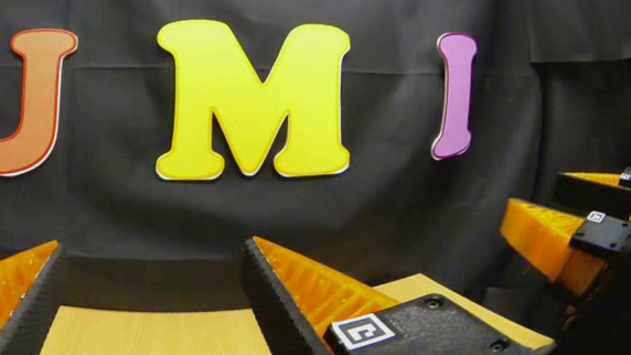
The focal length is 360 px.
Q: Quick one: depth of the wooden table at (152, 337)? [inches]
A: About 20.6 inches.
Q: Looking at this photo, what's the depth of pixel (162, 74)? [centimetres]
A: About 45.9 centimetres.
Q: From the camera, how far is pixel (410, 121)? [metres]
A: About 0.680 metres.
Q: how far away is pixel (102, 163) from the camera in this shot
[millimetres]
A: About 454 millimetres.
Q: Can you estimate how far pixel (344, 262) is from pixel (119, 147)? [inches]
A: About 19.5 inches.
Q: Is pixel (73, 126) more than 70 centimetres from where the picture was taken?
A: No.
